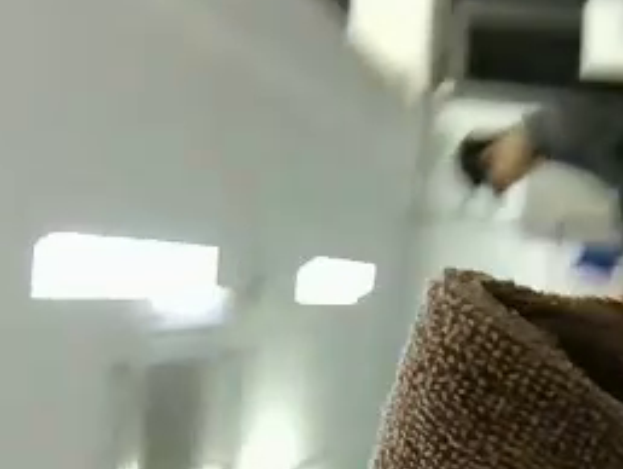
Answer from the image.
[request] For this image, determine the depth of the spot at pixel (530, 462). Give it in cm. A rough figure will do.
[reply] About 11 cm.
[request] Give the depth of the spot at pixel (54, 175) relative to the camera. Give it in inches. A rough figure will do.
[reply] Estimated at 98 in.
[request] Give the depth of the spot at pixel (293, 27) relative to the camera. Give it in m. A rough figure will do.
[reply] Roughly 4.03 m from the viewpoint.
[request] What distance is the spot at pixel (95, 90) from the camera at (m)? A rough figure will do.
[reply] Depth: 2.66 m.
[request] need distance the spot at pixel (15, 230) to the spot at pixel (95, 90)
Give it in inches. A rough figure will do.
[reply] The distance is about 22 in.
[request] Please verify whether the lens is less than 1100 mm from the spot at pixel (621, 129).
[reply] No
